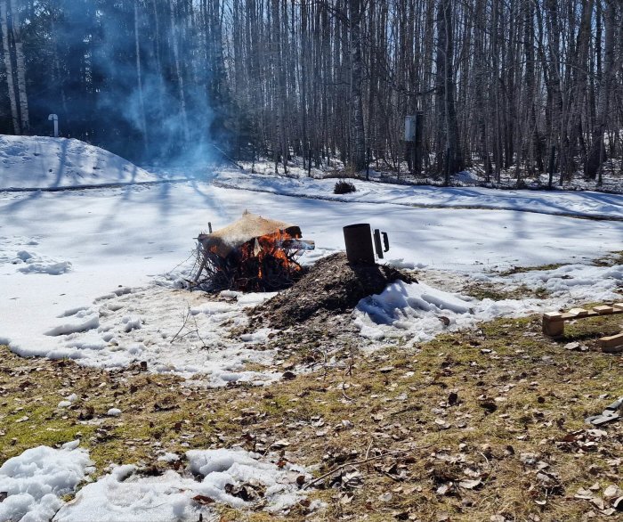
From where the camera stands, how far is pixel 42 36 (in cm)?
2698

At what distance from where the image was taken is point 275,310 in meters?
6.08

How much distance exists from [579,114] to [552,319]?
56.7 feet

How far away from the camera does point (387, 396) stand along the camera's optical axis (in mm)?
4082

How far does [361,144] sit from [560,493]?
20367mm

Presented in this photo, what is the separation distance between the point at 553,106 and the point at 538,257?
13.8 m

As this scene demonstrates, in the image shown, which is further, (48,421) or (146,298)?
(146,298)

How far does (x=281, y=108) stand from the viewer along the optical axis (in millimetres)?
28000

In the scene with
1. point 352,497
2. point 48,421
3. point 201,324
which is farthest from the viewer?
point 201,324

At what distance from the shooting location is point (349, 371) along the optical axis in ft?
15.3

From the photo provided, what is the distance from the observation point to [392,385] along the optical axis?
427cm

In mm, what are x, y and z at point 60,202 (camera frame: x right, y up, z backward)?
(-6913, 1609, -15258)

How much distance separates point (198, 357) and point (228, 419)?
146 centimetres

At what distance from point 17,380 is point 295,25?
36.6 meters

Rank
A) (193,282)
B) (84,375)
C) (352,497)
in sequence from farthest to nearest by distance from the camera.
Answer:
(193,282)
(84,375)
(352,497)

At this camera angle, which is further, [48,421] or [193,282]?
[193,282]

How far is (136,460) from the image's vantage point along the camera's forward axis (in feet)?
10.6

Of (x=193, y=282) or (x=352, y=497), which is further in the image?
(x=193, y=282)

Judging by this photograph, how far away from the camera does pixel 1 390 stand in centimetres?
455

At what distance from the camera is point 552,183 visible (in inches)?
699

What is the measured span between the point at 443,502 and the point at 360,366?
82.6 inches

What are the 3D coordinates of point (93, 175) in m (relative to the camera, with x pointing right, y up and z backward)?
(-7.88, 3.11, -20.03)

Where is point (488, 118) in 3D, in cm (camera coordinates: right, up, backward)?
(660, 531, -2067)
